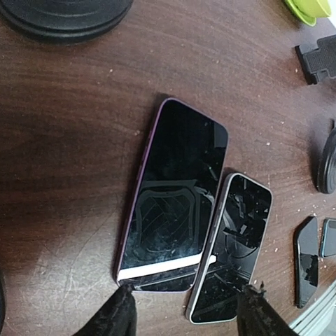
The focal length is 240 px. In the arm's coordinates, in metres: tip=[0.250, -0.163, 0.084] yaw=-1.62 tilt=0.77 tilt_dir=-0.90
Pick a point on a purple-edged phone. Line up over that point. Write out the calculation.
Purple-edged phone: pixel (175, 192)
Spot straight below the gripper: (125, 256)
Error right in the image ≈ 0.038 m
Error up in the image ≈ 0.044 m
Image right, in the arm's axes = (cos(yaw), sin(yaw)) = (cos(-1.62), sin(-1.62)) = (-0.049, -0.999)
Image up, in the arm's axes = (-sin(yaw), cos(yaw)) = (0.999, -0.049)
Move = error right · image right + error up · image up = 0.038 · (-0.049, -0.999) + 0.044 · (0.999, -0.049) = (0.042, -0.040) m
Target = tip + move = (0.250, -0.163) + (0.042, -0.040) = (0.292, -0.203) m
Length of the move = √(0.042² + (-0.040)²) = 0.058 m
Lined up already (within 0.02 m)? 0.058 ≥ 0.02, so no
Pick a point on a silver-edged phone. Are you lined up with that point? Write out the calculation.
Silver-edged phone: pixel (231, 255)
Spot straight below the gripper: (125, 256)
Error right in the image ≈ 0.102 m
Error up in the image ≈ -0.016 m
Image right, in the arm's axes = (cos(yaw), sin(yaw)) = (cos(-1.62), sin(-1.62)) = (-0.049, -0.999)
Image up, in the arm's axes = (-sin(yaw), cos(yaw)) = (0.999, -0.049)
Move = error right · image right + error up · image up = 0.102 · (-0.049, -0.999) + (-0.016) · (0.999, -0.049) = (-0.021, -0.101) m
Target = tip + move = (0.250, -0.163) + (-0.021, -0.101) = (0.229, -0.264) m
Length of the move = √((-0.021)² + (-0.101)²) = 0.103 m
Lined up (within 0.02 m)? 0.103 ≥ 0.02, so no
